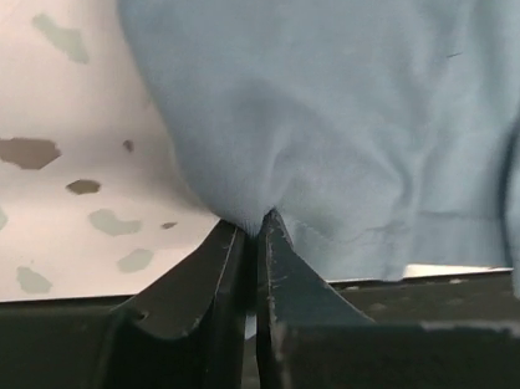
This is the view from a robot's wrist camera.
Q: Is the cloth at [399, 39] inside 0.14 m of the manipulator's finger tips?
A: Yes.
